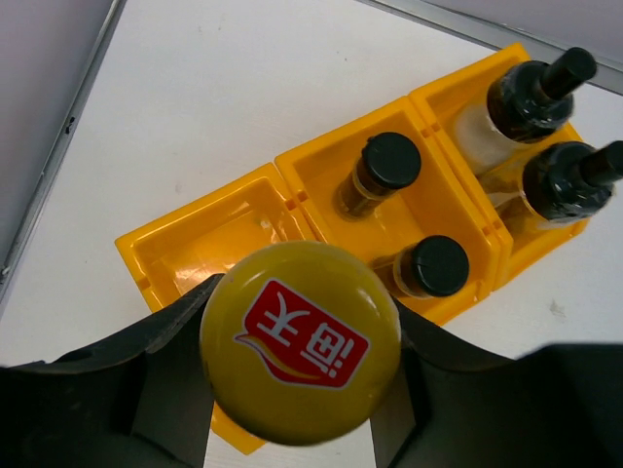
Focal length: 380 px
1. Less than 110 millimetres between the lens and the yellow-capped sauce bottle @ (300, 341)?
Yes.
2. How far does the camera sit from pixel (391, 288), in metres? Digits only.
0.294
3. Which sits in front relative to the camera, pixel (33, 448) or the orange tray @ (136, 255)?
pixel (33, 448)
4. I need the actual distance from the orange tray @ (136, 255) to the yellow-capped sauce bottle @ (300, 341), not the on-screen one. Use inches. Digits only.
7.9
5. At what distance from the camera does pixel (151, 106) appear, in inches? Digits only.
13.6
